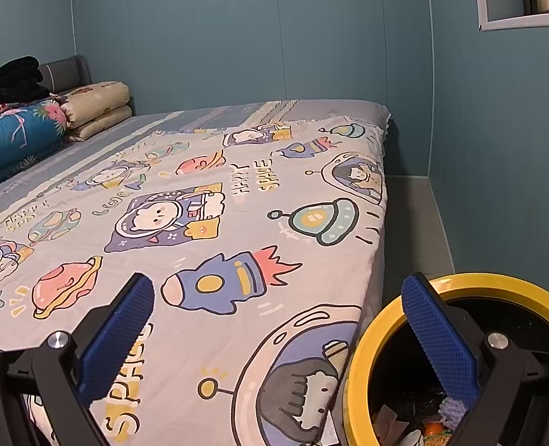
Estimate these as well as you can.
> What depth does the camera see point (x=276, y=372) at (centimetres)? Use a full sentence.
The z-distance from the camera to point (x=276, y=372) is 31.0 centimetres.
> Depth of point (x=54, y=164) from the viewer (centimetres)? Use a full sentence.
Point (x=54, y=164) is at a depth of 122.5 centimetres.
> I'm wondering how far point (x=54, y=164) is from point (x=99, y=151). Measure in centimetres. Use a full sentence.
The actual distance between point (x=99, y=151) and point (x=54, y=164) is close to 26.6 centimetres.
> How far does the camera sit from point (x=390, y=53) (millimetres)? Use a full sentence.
In this image, the depth of point (x=390, y=53) is roughly 1411 millimetres.
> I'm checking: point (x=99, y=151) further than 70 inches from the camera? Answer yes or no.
No
